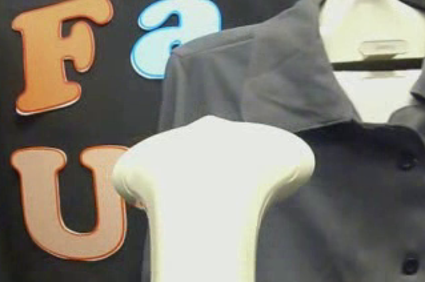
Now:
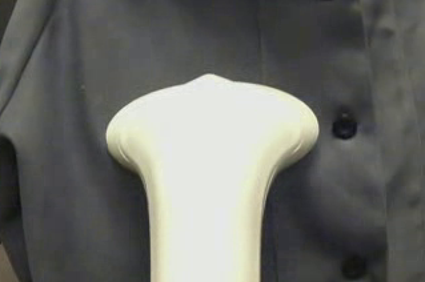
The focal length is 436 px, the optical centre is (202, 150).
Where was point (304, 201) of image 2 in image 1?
out of view
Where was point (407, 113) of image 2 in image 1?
out of view
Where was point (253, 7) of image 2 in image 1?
[351, 174]
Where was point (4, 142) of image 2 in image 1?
hidden
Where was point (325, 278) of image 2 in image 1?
out of view
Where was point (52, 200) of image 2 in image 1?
out of view
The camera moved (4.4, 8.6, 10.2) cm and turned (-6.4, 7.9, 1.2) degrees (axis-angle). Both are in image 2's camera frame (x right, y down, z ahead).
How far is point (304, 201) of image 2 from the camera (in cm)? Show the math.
Same point in image 1: out of view, so can't triangulate
Depth by eye ≈ 25.3 cm
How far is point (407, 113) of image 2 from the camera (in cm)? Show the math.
Same point in image 1: out of view, so can't triangulate
Depth by eye ≈ 26.3 cm
